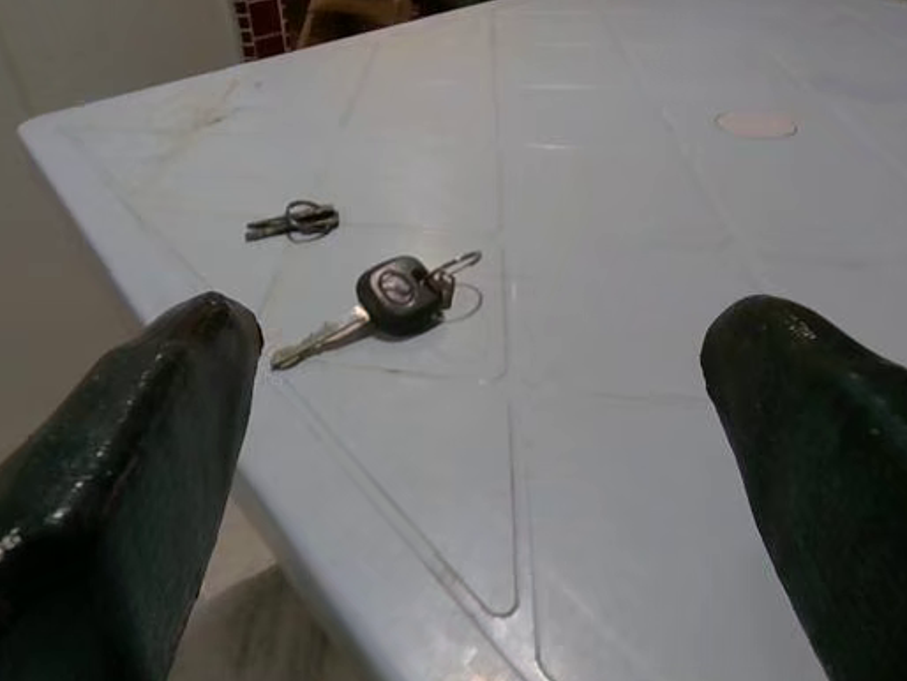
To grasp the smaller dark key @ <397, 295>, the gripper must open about three centimetres.
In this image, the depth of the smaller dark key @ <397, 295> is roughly thirty-one centimetres.
